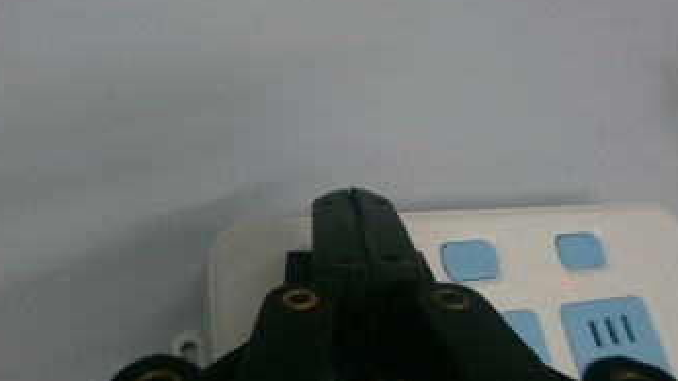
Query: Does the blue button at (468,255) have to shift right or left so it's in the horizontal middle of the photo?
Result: Left.
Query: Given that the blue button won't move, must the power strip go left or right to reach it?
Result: Left.
